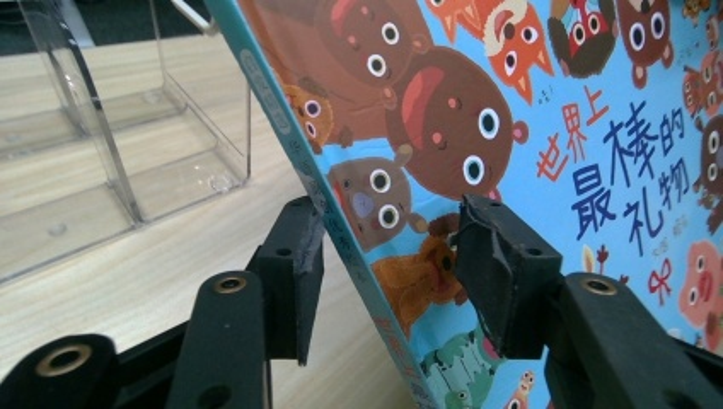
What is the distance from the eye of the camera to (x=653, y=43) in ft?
0.592

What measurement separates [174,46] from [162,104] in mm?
55

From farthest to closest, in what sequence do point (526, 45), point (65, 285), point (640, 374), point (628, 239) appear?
point (65, 285) > point (628, 239) > point (526, 45) > point (640, 374)

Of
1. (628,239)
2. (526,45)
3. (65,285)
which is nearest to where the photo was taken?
(526,45)

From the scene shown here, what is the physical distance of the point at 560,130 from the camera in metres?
0.139

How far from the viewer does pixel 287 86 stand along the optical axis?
8.0cm

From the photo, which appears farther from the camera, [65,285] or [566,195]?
[65,285]

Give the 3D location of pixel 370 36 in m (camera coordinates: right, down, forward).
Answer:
(0.002, -0.042, 0.092)

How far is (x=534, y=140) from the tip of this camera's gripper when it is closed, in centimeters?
6.1

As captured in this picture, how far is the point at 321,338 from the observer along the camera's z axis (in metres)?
0.215

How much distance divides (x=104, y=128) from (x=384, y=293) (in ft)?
0.595

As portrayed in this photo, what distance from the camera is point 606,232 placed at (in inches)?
6.29

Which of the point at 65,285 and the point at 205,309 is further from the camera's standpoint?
the point at 65,285

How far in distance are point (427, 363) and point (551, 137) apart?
0.306 feet

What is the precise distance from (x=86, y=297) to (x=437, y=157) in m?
0.210

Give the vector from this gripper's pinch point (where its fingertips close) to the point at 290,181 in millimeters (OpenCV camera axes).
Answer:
(-66, -26, 180)

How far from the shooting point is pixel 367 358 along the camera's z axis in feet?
0.696

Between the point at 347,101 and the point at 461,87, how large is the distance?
38 mm

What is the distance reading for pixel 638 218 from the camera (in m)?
0.171

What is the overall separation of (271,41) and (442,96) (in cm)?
4.8

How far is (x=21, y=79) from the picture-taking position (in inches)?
12.17

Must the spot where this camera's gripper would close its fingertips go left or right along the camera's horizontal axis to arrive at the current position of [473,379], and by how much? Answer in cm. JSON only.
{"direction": "right", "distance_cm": 2.3}

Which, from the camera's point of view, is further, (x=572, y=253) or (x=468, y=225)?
(x=572, y=253)

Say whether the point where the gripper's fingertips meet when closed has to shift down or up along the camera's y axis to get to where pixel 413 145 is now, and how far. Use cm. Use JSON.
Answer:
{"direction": "up", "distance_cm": 2.3}

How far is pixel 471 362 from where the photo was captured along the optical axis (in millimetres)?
106

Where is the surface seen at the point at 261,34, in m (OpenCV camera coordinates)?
(-0.021, -0.036, 0.078)

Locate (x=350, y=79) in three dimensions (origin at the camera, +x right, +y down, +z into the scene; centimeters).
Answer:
(-0.3, -3.0, 8.9)
